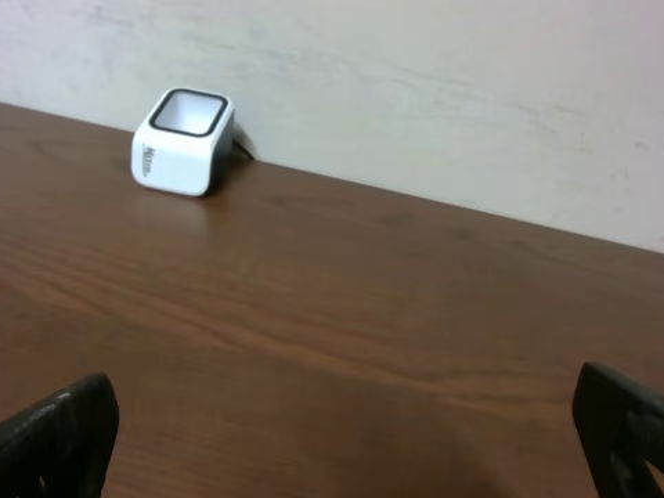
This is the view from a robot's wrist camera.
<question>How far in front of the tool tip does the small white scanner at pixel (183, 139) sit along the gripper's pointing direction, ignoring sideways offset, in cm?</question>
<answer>41.3 centimeters</answer>
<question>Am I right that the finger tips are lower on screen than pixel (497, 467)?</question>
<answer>no</answer>
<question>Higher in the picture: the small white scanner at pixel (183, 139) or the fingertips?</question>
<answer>the small white scanner at pixel (183, 139)</answer>
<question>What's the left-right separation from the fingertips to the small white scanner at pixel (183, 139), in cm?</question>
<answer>left 16.9 centimeters</answer>
